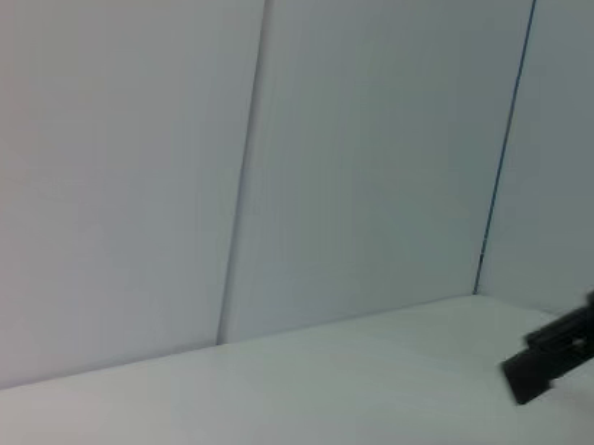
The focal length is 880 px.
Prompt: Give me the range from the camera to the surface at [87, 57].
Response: Around 48.2cm.

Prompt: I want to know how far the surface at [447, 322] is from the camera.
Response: Around 76.0cm.

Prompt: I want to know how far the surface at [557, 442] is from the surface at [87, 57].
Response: Around 35.2cm.

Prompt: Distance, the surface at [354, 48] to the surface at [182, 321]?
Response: Around 23.0cm.

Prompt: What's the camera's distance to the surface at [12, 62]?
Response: Around 45.4cm.

